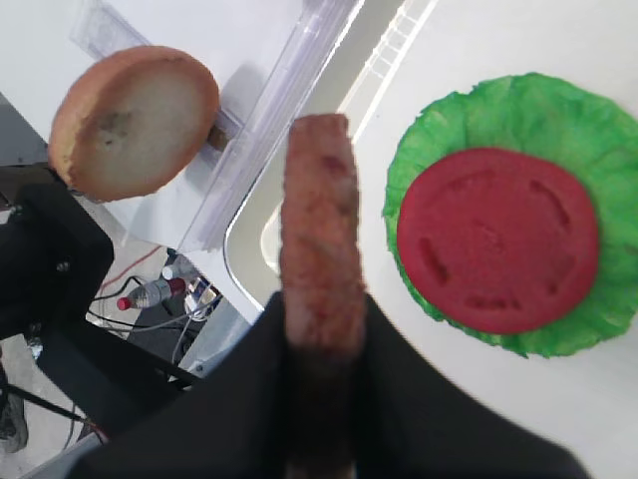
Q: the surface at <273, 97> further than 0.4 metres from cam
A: No
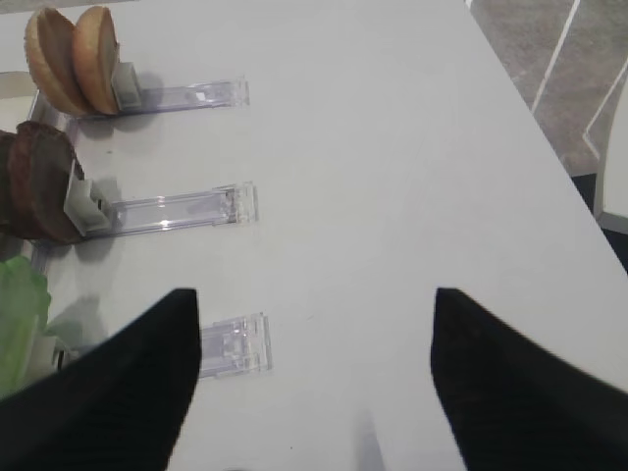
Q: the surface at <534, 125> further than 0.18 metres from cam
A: Yes
